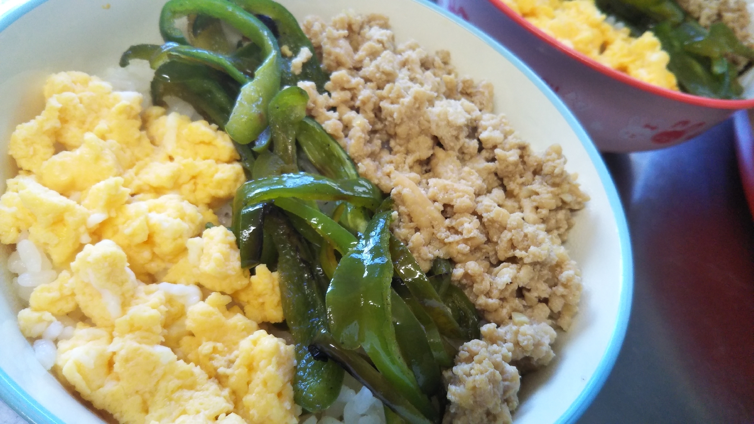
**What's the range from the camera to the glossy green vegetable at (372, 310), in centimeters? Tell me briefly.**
The depth is 11.6 centimeters.

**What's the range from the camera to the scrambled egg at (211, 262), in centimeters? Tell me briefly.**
The depth is 12.4 centimeters.

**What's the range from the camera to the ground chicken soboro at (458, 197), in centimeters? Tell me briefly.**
The depth is 13.9 centimeters.

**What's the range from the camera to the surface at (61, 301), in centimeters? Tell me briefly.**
The depth is 11.8 centimeters.

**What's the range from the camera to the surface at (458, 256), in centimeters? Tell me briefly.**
The depth is 13.5 centimeters.

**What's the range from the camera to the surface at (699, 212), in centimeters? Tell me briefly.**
The depth is 20.6 centimeters.

